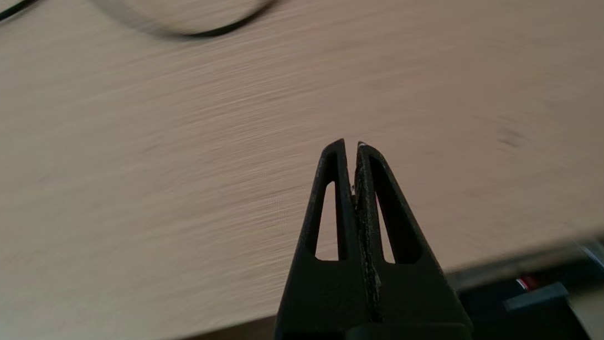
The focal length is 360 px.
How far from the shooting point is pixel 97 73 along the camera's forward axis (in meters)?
0.274

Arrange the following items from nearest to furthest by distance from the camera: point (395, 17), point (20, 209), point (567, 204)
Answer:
point (567, 204) → point (20, 209) → point (395, 17)

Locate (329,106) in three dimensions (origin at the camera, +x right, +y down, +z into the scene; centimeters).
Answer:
(2.0, -4.6, 25.7)

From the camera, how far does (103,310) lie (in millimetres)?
218

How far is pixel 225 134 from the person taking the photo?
253 millimetres

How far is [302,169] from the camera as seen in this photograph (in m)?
0.246

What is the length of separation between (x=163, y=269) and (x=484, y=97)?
236 millimetres

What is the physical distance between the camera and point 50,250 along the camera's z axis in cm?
23.1

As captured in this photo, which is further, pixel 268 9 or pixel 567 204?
pixel 268 9

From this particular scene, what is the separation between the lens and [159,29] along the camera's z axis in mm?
298

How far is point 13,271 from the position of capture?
0.752 feet

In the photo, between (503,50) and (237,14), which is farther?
(237,14)

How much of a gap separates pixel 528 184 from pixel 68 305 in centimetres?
28.6

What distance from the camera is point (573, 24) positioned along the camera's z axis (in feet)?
0.814

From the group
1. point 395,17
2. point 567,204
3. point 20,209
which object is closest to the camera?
point 567,204

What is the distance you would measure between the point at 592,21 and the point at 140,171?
0.335 meters

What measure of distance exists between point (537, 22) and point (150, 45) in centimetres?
29.6

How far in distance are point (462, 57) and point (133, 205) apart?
9.75 inches

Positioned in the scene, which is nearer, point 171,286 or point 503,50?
point 171,286

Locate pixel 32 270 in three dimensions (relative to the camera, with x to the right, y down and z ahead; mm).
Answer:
(-166, 62, 228)

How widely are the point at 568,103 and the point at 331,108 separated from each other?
0.158m

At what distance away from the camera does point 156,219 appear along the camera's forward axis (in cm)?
23.2

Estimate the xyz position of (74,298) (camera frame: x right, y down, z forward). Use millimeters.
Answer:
(-137, 77, 222)
